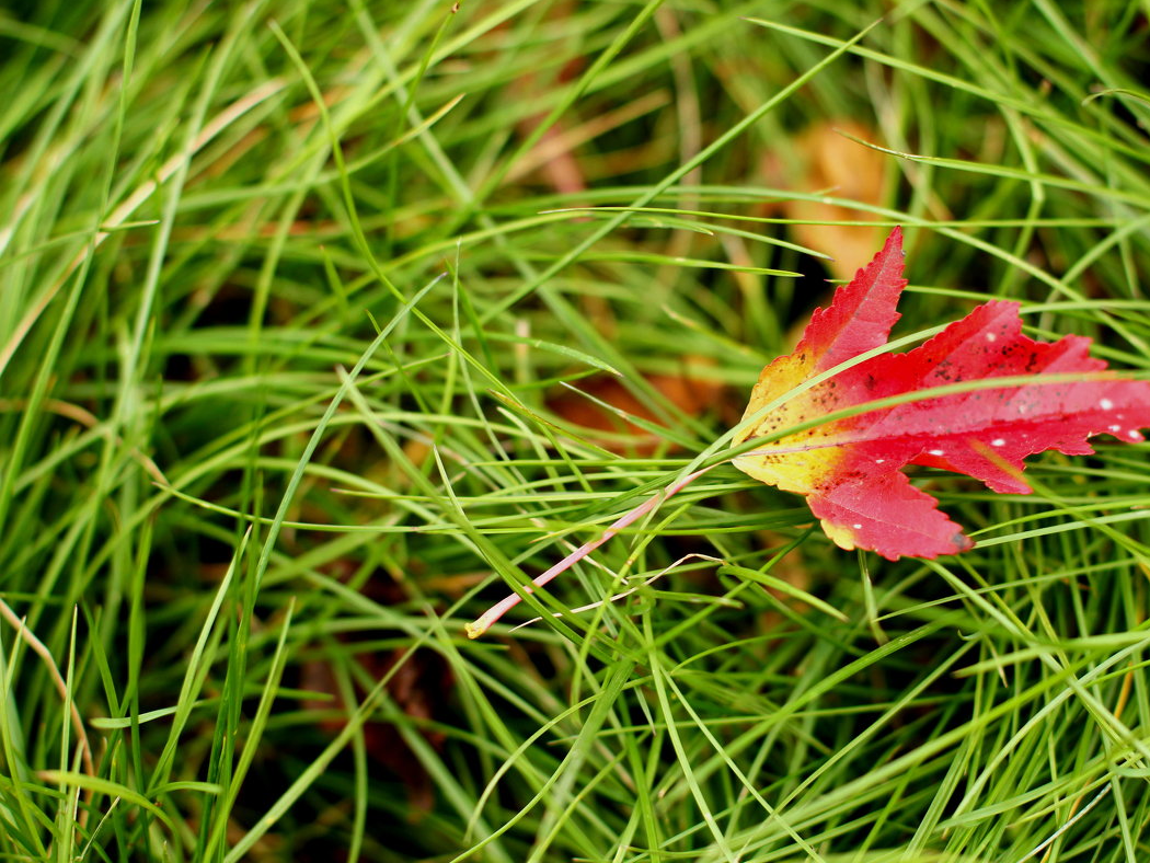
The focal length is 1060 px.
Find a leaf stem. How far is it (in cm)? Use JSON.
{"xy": [578, 554], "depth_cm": 14.0}
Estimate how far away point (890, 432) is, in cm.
13.9
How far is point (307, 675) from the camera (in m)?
0.18
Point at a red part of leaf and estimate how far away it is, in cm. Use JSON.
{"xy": [935, 422], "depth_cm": 13.7}
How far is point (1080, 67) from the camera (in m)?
0.19
